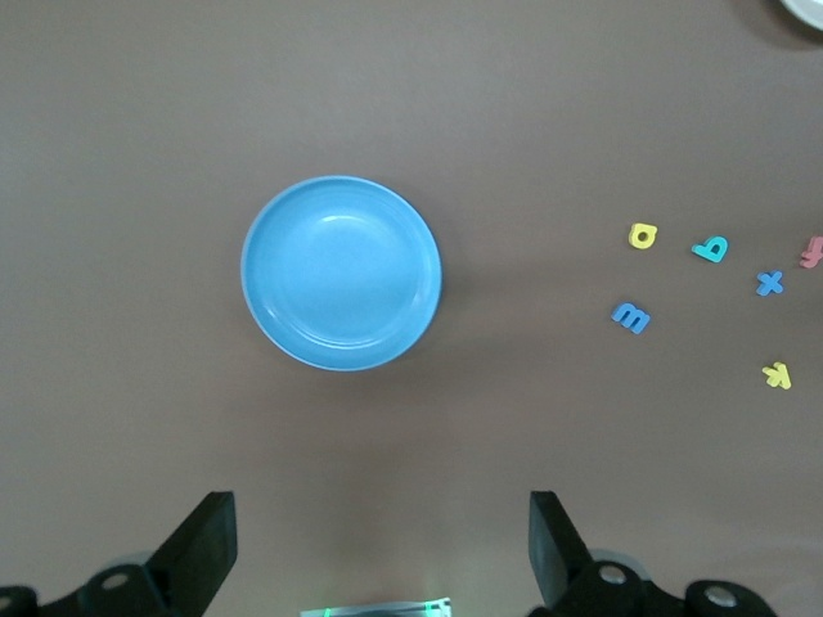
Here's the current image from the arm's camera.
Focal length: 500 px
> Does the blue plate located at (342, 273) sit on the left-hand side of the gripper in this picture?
yes
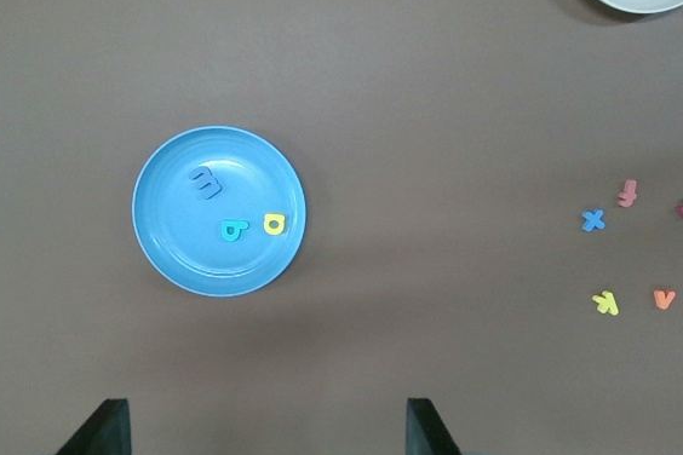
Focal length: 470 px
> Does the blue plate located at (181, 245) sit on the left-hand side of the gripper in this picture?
yes
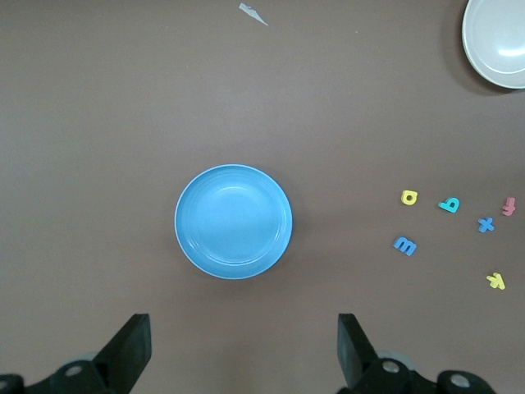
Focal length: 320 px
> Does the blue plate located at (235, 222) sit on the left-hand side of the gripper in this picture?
yes
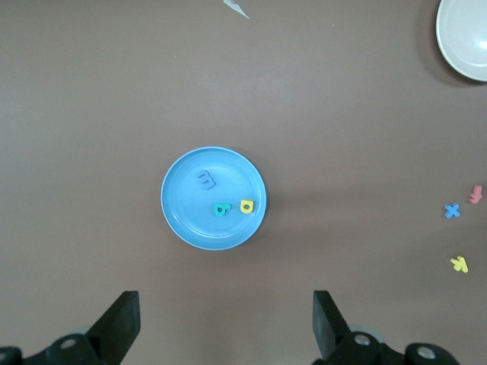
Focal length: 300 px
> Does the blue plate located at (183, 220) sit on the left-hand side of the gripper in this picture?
yes
